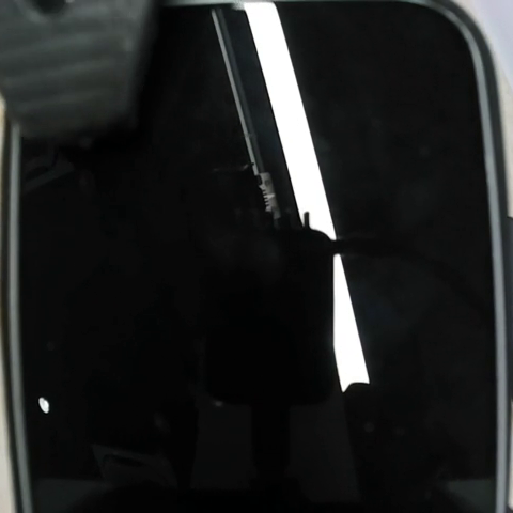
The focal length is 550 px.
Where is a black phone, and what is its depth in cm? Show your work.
Pixel: (254, 277)
Opposite edges: (2, 256), (503, 256)
Size in the image = 503 - 2 = 501 px
Physical size: about 6.8 cm
Distance = focal length * physical size / size in the image = 550 * 6.8 / 501 = 7.5 cm
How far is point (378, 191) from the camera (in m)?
0.070
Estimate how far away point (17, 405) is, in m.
0.069
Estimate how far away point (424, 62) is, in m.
0.071
